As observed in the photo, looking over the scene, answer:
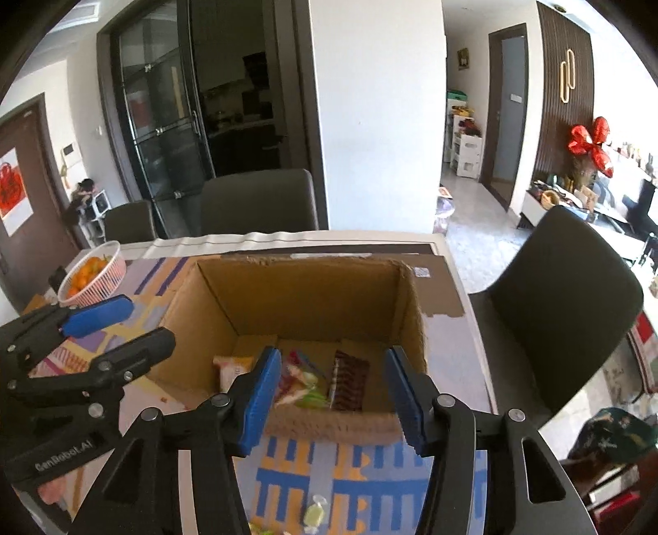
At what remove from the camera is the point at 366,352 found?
0.321 metres

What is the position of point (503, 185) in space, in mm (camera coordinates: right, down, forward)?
(2239, -1282, 2581)

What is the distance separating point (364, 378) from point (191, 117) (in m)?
1.628

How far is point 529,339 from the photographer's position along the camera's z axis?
49.4 centimetres

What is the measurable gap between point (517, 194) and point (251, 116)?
11.328ft

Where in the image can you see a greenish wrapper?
(315, 515)

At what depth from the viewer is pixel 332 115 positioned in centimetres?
99.5

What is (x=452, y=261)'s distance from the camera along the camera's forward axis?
47.2 centimetres

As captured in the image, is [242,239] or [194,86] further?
[194,86]

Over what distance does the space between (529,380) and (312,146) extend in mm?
1274

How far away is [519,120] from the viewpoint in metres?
1.908

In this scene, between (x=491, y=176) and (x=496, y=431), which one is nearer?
(x=496, y=431)

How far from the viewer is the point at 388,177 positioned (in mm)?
1188

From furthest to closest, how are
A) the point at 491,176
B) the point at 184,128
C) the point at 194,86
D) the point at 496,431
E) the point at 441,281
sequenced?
the point at 491,176 > the point at 184,128 > the point at 194,86 > the point at 441,281 > the point at 496,431

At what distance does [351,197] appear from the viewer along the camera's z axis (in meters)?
1.286

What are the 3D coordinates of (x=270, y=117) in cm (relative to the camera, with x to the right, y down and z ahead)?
(-80.5, -214.9, 269.7)

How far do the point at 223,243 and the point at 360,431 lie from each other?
54.6cm

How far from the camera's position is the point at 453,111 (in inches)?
106.00
